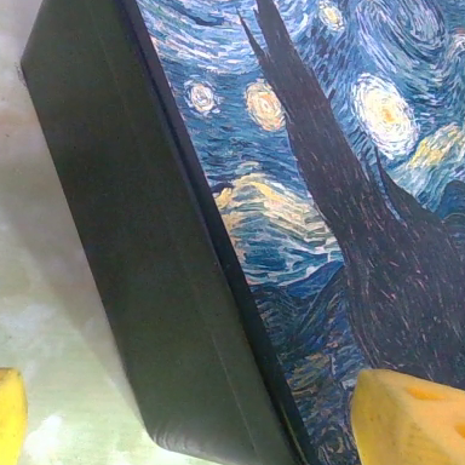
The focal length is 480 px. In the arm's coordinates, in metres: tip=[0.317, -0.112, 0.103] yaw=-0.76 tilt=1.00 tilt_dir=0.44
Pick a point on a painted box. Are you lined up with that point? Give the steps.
Painted box: pixel (340, 167)
Spot straight below the gripper: (63, 380)
Gap right in the picture: about 0.053 m
Gap up in the picture: about 0.059 m
Picture right, in the arm's axes = (cos(yaw), sin(yaw)) = (cos(-0.76), sin(-0.76)) = (0.725, -0.689)
Picture up, in the arm's axes = (-sin(yaw), cos(yaw)) = (0.689, 0.725)
Move = gap right * picture right + gap up * picture up = 0.053 * (0.725, -0.689) + 0.059 * (0.689, 0.725) = (0.079, 0.006) m
Goal = tip + move = (0.317, -0.112) + (0.079, 0.006) = (0.396, -0.106) m
Length of the move = sqrt(0.079^2 + 0.006^2) = 0.079 m
Lined up (within 0.02 m)? 0.079 >= 0.02, so no
